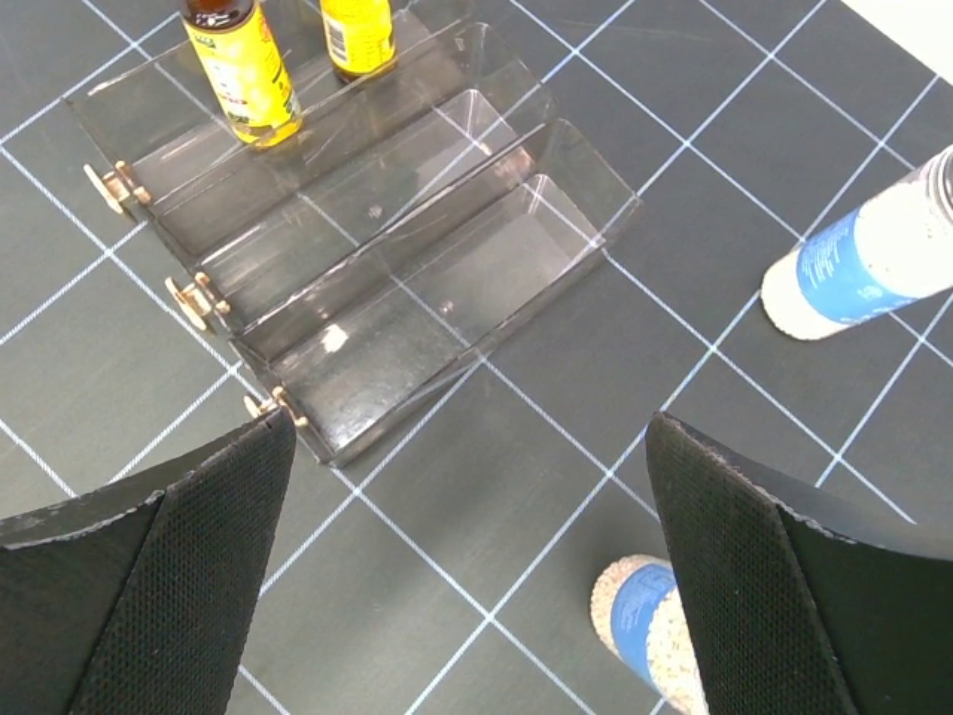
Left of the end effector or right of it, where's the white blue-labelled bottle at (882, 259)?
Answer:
Right, no doubt.
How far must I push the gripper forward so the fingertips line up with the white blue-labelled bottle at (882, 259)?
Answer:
0.14 m more.
